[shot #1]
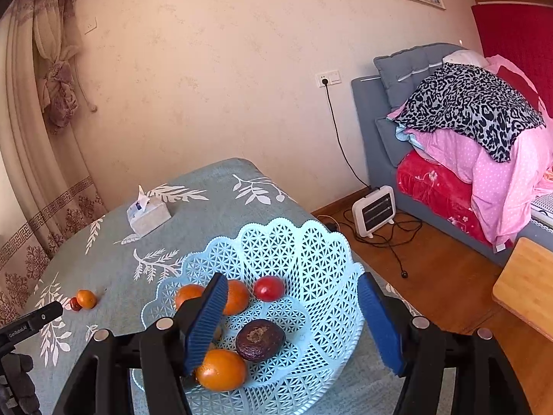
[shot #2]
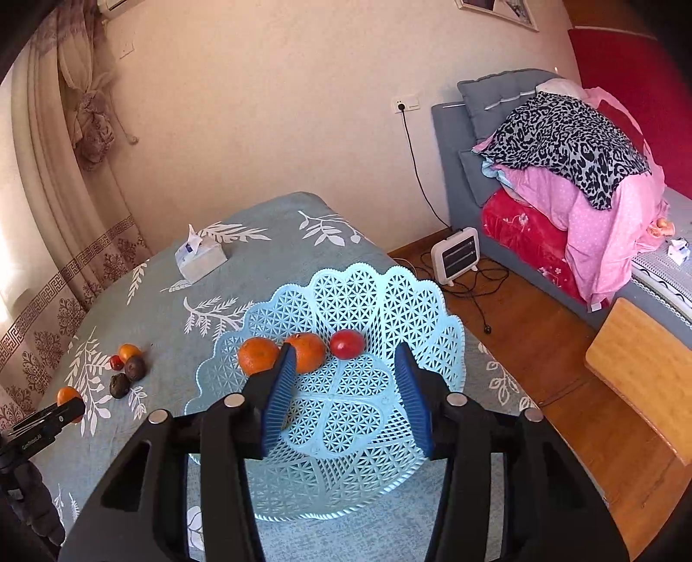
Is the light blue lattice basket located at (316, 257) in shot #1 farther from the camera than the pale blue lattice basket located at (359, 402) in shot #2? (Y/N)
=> Y
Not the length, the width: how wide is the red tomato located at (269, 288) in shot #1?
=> 3 cm
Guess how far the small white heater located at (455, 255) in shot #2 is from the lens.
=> 131 cm
